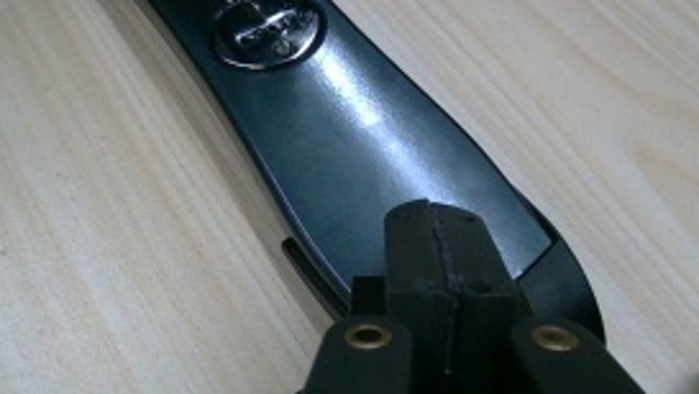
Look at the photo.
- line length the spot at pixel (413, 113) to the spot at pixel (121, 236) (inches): 2.9
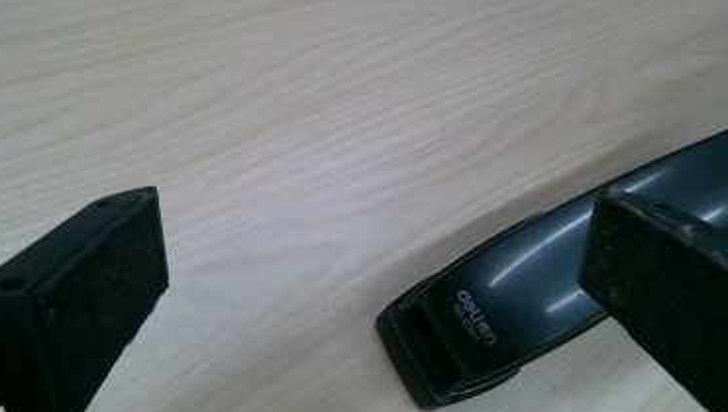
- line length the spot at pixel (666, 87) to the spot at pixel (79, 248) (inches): 16.0
